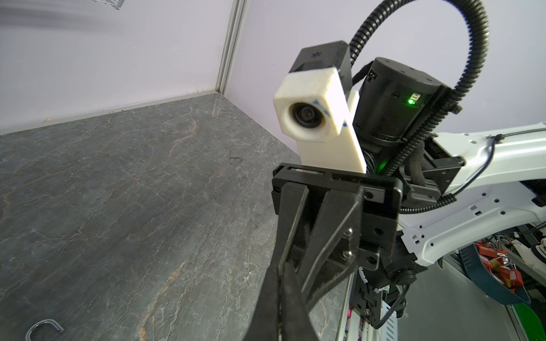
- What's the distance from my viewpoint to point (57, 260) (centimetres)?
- 27.8 centimetres from the camera.
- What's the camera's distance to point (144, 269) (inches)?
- 12.3 inches from the camera.
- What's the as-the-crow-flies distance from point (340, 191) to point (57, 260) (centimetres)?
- 40.6 centimetres or so.
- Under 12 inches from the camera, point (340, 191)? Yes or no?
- Yes.
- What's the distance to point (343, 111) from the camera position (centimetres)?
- 10.5 centimetres from the camera.
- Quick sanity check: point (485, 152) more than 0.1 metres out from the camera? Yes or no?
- Yes.
